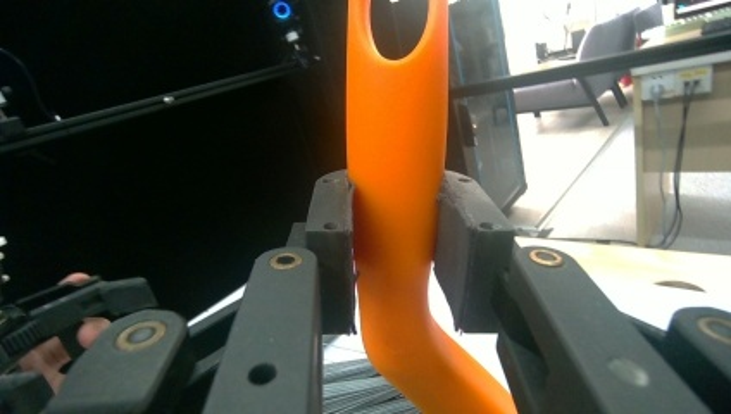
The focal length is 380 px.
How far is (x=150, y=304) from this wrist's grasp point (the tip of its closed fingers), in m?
0.26

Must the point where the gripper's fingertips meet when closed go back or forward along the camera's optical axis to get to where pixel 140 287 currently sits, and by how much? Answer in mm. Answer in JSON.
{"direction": "forward", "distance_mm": 175}

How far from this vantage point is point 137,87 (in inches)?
46.81

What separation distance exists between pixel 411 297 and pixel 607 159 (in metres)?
2.93

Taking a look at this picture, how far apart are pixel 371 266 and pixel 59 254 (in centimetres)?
133.2

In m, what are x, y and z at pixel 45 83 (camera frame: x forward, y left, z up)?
(1.023, 0.878, 0.338)

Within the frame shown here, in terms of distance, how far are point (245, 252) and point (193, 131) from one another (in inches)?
19.47

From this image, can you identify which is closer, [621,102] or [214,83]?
[214,83]

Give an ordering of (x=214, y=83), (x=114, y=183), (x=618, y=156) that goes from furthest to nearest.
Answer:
(x=618, y=156) > (x=214, y=83) > (x=114, y=183)

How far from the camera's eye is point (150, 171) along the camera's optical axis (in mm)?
1219

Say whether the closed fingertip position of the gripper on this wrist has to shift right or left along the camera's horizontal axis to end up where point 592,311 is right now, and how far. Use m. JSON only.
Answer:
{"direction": "right", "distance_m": 0.027}

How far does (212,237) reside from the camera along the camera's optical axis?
1.38m

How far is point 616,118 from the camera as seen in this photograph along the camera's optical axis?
127.45 inches

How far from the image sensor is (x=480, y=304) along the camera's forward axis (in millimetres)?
81

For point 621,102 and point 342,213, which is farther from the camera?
point 621,102

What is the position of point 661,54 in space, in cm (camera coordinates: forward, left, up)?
(94.8, -75.5, 38.8)

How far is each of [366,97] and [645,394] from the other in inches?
2.86

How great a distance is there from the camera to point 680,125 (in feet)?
4.04

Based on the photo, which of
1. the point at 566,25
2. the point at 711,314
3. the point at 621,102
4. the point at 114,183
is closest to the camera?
the point at 711,314

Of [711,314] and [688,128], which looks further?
[688,128]

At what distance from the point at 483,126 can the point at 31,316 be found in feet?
6.03

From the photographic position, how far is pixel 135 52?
1.18m

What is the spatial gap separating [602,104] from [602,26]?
25.95 inches

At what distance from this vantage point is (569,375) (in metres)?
0.05

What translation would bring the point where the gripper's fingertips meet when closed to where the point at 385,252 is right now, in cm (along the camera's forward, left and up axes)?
(-1.8, 0.4, -0.5)

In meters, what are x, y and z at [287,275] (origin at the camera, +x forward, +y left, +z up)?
(0.068, 0.014, -0.012)

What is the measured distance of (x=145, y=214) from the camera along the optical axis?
4.015 feet
